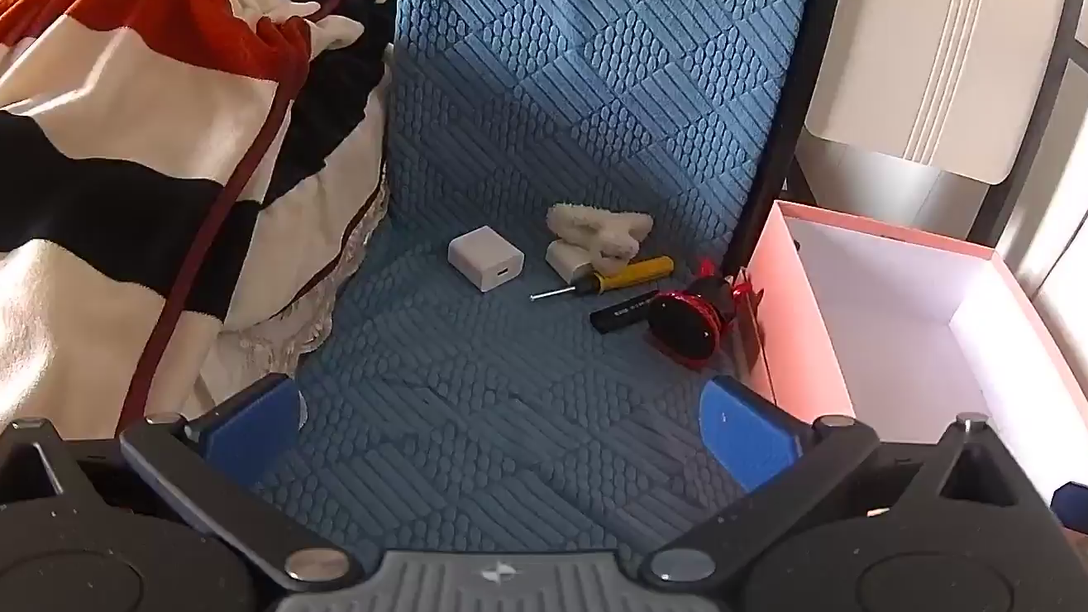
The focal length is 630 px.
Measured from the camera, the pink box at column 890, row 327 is 58.7 centimetres away.
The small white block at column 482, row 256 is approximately 6.2 centimetres in width.
